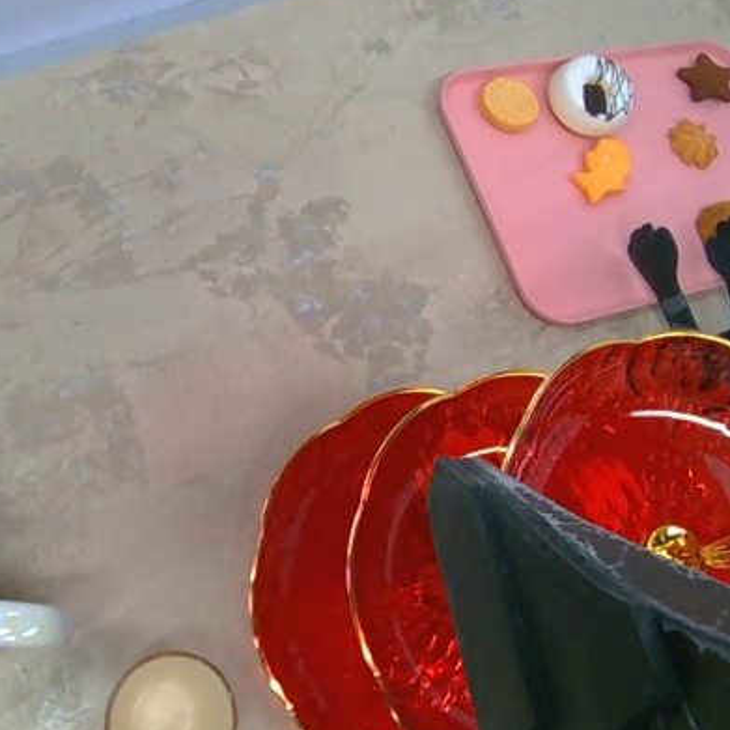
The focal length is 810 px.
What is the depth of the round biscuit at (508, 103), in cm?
64.0
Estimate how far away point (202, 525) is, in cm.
48.0
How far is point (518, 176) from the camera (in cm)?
61.7
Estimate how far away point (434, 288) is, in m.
0.570
